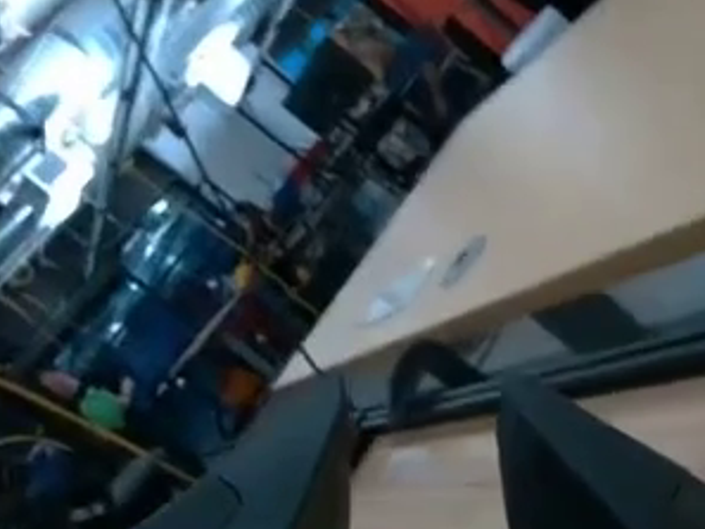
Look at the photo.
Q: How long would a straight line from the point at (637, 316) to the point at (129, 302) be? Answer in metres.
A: 4.154 m.
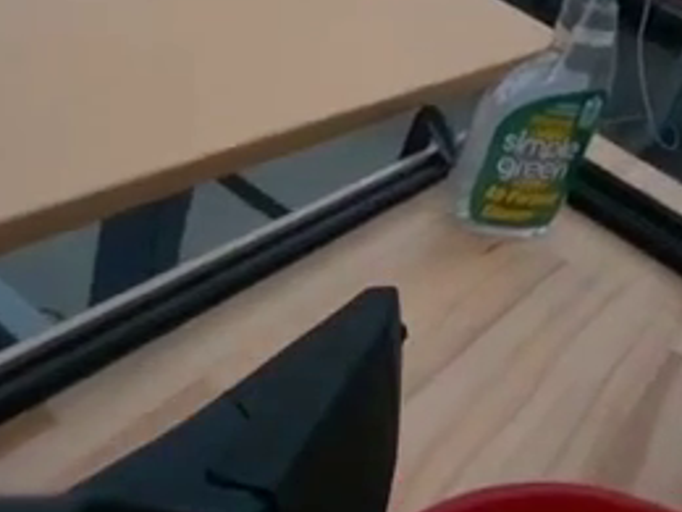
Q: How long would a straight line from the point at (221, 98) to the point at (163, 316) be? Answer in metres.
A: 0.230 m.
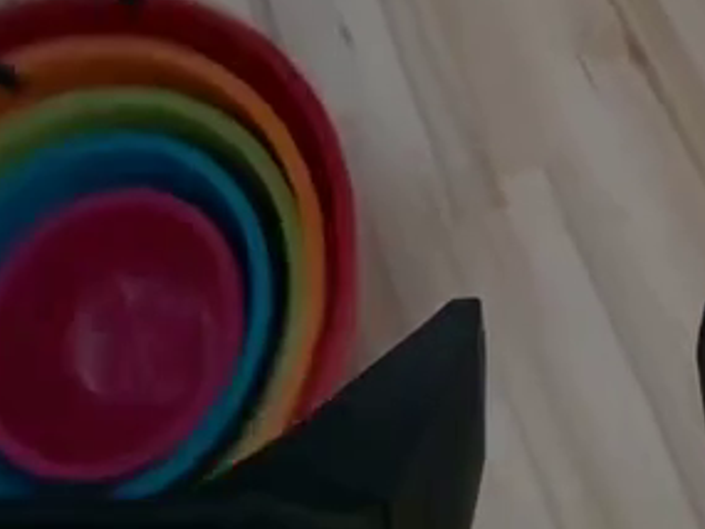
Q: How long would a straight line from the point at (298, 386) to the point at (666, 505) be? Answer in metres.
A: 0.159 m.
